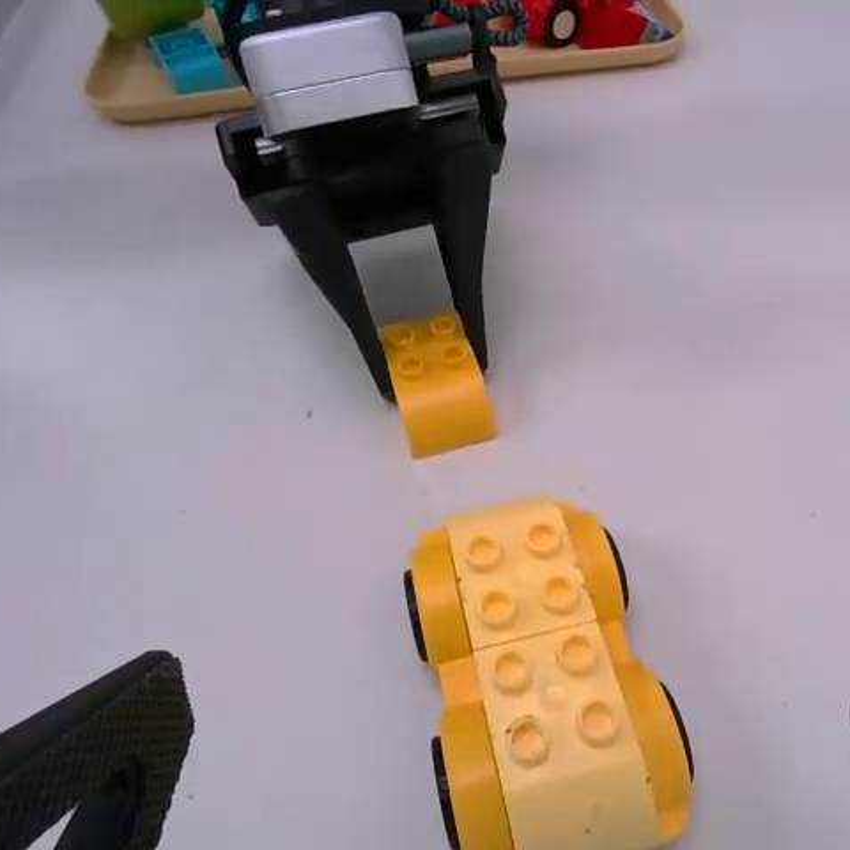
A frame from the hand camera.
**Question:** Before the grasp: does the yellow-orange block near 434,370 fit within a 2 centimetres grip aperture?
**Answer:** no

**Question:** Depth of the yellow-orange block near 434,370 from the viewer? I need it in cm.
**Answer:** 25.0 centimetres

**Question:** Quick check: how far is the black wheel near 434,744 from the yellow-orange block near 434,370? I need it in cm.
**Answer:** 12.8 centimetres

